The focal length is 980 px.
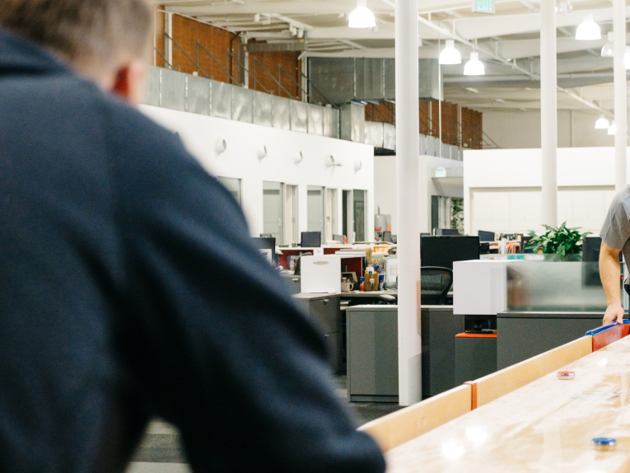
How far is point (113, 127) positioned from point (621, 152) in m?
10.7

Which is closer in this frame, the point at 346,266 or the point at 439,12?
the point at 346,266

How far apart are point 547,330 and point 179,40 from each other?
13.9 metres

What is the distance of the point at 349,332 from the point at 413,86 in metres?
2.00

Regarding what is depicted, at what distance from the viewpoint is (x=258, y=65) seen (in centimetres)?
2190

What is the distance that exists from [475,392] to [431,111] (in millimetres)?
27896

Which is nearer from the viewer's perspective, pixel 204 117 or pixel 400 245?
pixel 400 245

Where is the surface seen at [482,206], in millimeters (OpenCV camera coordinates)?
(3851, -692, 22425)

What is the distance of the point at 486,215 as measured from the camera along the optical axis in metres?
22.4

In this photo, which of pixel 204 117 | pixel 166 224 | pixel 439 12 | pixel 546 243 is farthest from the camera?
pixel 439 12

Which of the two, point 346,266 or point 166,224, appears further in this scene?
point 346,266

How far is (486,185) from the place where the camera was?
2178cm

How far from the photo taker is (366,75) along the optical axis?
70.7ft

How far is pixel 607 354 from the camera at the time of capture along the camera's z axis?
3.62 m

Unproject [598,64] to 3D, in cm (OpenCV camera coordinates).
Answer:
(655, -397, 2235)

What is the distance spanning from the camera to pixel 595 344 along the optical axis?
4.00 metres

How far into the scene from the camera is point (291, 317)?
790mm

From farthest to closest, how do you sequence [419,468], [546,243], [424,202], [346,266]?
[424,202], [346,266], [546,243], [419,468]

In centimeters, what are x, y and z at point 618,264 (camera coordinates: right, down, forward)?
(150, 14, 478)

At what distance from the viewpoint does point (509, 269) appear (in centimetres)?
683

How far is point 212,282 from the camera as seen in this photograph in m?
0.75

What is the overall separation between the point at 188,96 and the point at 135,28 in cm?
1463

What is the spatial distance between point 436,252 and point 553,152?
2145 millimetres
